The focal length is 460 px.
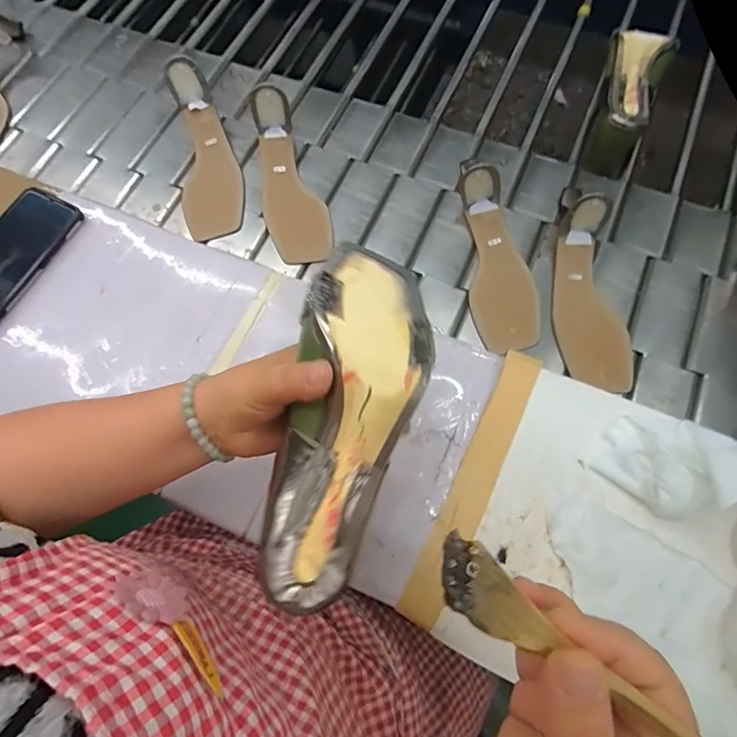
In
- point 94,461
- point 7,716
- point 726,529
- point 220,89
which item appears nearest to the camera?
point 7,716

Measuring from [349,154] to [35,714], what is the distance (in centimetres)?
60.0

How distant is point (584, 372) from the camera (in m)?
0.490

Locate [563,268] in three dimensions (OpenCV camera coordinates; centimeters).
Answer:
(22.4, -11.5, 52.8)

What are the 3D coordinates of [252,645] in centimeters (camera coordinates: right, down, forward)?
(-7.3, 17.4, 28.9)

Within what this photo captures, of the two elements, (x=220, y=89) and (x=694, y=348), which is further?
(x=220, y=89)

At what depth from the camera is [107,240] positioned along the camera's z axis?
0.498 m

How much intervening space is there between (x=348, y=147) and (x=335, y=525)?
51.2 cm

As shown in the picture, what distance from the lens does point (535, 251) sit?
54.2 cm

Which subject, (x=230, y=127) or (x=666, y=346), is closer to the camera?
(x=666, y=346)

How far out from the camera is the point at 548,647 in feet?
0.534

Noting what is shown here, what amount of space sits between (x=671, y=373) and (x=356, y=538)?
40.8cm

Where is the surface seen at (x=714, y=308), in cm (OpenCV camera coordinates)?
(39.2, -6.8, 52.1)

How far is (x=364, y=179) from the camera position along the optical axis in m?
0.586

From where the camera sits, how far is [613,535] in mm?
384

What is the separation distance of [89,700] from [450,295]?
458mm

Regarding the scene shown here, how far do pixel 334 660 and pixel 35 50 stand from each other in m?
0.885

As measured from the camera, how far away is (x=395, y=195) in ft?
1.891

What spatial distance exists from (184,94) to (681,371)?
0.662 metres

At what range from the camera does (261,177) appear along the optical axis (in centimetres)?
58.3

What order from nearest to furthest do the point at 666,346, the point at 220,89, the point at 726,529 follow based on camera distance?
1. the point at 726,529
2. the point at 666,346
3. the point at 220,89

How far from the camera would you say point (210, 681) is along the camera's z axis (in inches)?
8.55

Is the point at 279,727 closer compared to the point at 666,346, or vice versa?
the point at 279,727
